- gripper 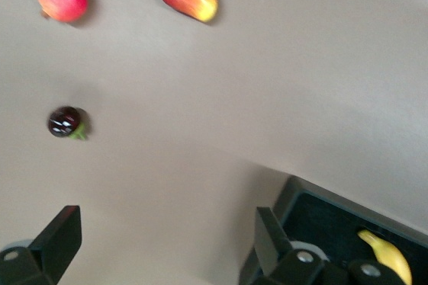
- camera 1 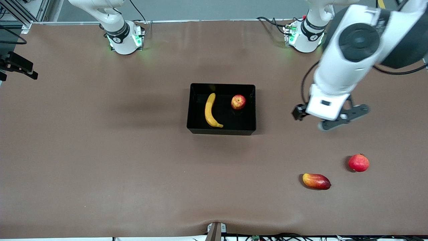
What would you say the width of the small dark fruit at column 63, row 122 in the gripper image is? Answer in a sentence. Side to side, the width of the small dark fruit at column 63, row 122 in the gripper image is about 2.5 in.
